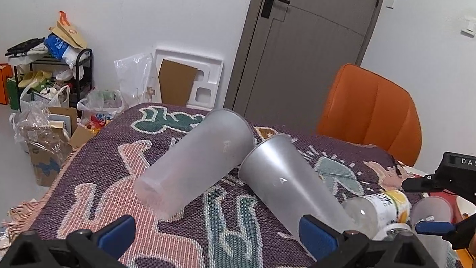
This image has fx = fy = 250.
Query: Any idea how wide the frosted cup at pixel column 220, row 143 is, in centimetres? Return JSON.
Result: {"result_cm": 6.4}
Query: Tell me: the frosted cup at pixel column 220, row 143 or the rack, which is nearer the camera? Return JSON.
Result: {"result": "frosted cup"}
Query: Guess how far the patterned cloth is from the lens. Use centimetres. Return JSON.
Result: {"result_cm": 25.4}
